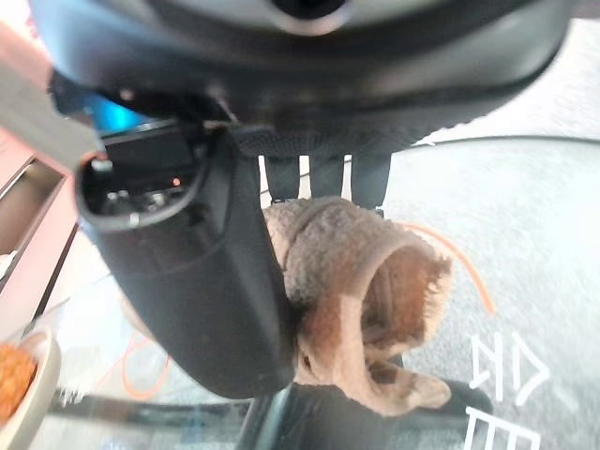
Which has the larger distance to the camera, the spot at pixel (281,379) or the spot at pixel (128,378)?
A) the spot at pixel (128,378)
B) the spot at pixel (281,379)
A)
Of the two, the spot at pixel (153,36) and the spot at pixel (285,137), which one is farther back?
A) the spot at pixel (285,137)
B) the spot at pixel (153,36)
A)
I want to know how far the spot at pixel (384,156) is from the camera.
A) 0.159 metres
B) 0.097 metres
B)
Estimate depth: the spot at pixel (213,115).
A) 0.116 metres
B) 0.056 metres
B)
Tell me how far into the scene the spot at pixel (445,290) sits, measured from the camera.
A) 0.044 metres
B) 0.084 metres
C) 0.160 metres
B)
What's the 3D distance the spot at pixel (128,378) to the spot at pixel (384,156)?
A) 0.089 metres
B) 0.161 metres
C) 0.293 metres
C)
